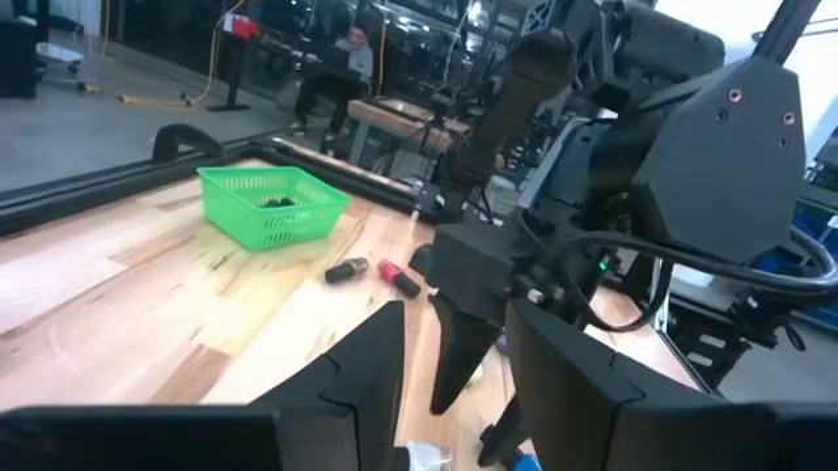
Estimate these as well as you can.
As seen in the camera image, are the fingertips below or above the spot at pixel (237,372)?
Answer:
above
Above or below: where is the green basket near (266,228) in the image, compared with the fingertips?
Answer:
above
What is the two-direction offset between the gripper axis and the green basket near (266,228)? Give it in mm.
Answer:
left: 179; down: 88
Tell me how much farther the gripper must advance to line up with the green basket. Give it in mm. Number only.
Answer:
335
